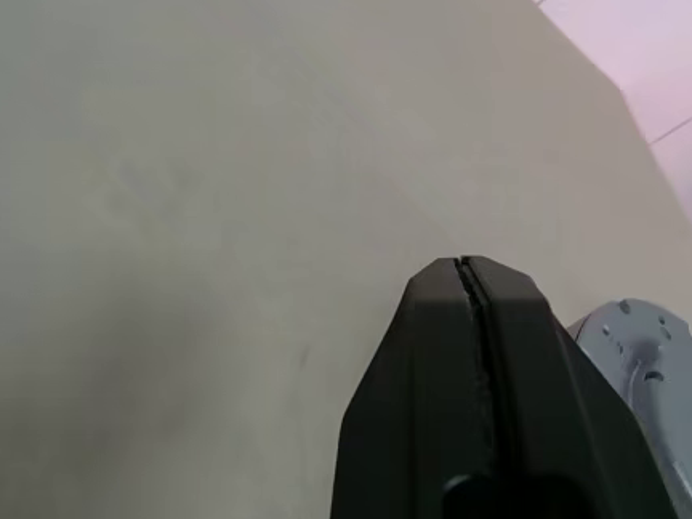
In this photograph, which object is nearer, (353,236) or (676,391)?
(676,391)

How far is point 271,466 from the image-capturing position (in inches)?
6.27

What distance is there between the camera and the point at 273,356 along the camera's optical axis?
0.586 ft

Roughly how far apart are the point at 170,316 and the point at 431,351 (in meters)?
0.107

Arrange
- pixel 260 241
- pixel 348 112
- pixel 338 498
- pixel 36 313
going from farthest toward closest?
pixel 348 112, pixel 260 241, pixel 36 313, pixel 338 498

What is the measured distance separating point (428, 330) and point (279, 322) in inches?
4.64

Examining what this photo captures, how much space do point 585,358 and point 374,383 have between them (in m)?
0.024

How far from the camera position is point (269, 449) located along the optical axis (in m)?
0.162

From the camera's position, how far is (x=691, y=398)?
0.494 ft

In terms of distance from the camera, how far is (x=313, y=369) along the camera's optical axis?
186mm

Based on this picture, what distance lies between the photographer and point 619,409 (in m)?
0.065

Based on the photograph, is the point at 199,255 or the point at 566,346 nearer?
the point at 566,346

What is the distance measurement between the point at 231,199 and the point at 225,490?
8.8 cm

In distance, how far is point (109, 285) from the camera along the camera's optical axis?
15.4cm

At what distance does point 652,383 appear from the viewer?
145 mm

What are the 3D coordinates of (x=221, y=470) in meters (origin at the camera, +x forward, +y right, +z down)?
(0.147, -0.028, 0.048)

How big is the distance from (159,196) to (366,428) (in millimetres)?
130

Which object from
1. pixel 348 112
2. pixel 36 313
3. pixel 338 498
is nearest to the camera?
pixel 338 498

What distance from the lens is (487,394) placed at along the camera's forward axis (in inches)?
2.61

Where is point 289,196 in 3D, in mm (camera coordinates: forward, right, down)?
(217, -19, -22)

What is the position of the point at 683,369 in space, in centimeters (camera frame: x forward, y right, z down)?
(15.7, 8.7, 2.9)

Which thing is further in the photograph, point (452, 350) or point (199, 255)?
point (199, 255)

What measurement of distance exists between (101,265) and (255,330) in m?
0.045
